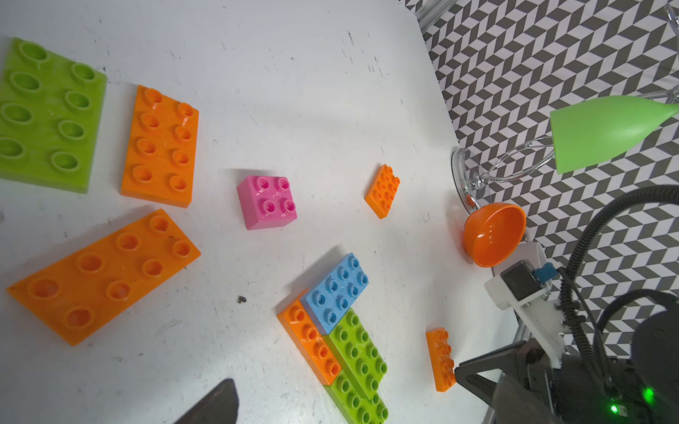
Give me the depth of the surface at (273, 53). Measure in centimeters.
Roughly 26.8 centimeters.

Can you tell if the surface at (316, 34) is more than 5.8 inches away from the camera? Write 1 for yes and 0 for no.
1

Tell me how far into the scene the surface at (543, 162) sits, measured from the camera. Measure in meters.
Roughly 0.427 meters.

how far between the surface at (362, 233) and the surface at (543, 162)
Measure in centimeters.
Roughly 36.6 centimeters.

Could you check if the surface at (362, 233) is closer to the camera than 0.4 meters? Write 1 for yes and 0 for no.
1

